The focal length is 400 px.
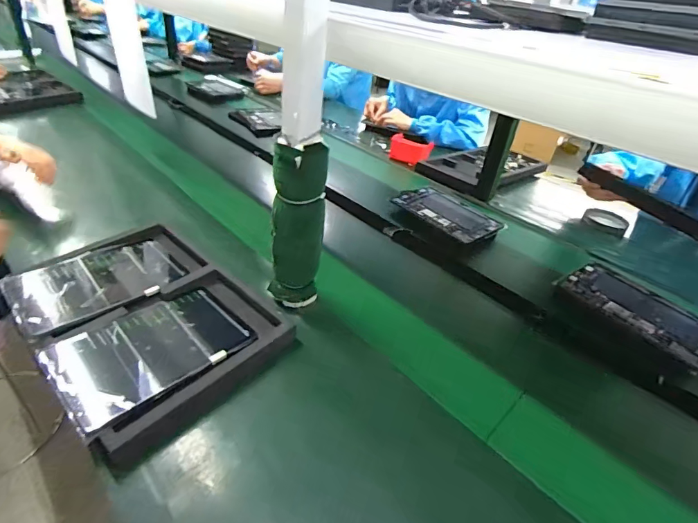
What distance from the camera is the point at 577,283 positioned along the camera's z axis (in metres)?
0.835

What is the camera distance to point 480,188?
1113mm

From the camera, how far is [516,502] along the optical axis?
57.2cm

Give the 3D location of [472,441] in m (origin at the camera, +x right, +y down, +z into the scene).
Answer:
(0.184, 0.267, 0.612)

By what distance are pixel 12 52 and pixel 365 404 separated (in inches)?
100.00

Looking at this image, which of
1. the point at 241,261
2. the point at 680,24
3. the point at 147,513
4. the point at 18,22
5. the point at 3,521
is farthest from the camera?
the point at 18,22

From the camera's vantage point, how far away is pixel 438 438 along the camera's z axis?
623mm

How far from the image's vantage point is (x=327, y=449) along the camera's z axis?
2.000 ft

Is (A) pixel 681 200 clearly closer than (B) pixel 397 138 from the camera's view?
Yes

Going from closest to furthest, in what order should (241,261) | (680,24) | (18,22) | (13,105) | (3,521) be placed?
(680,24) → (241,261) → (3,521) → (13,105) → (18,22)

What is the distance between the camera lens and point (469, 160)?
130.7 centimetres

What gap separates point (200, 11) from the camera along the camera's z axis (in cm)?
100.6

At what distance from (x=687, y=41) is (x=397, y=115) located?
1007 millimetres

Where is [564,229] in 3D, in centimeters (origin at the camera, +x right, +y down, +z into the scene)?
(65.9, -10.1, 124.2)

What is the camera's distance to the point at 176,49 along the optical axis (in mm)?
2019

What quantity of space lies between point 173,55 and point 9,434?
179.5 cm

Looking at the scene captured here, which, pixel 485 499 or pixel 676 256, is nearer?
pixel 485 499

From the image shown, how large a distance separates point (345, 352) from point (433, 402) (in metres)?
0.158

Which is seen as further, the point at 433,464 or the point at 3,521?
the point at 3,521

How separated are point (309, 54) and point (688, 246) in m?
1.186

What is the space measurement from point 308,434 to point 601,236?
1.043 meters

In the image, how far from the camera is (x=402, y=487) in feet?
2.001

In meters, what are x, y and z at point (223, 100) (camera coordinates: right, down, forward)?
(-0.544, -0.699, 1.692)
